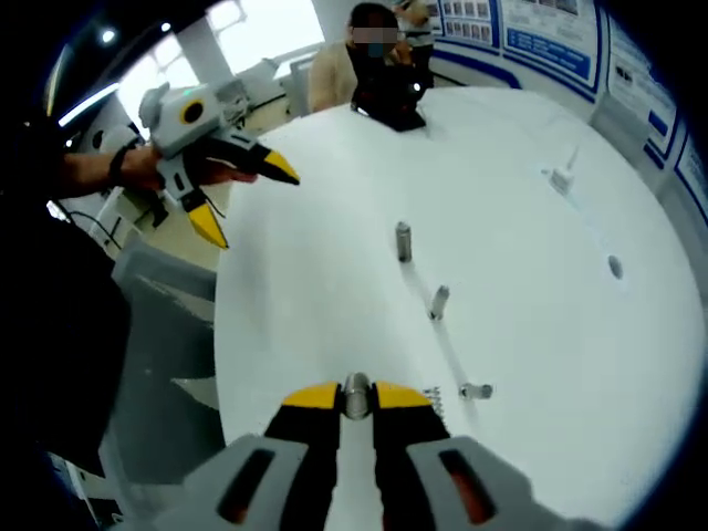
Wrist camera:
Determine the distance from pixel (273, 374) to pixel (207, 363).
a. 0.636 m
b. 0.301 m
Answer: b
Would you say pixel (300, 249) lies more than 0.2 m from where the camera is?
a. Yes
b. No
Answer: a
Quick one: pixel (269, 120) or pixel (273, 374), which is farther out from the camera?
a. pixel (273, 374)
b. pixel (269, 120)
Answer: b
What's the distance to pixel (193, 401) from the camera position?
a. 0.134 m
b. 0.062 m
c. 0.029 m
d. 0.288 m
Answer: d
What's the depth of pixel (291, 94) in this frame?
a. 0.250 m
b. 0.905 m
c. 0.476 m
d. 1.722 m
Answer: d
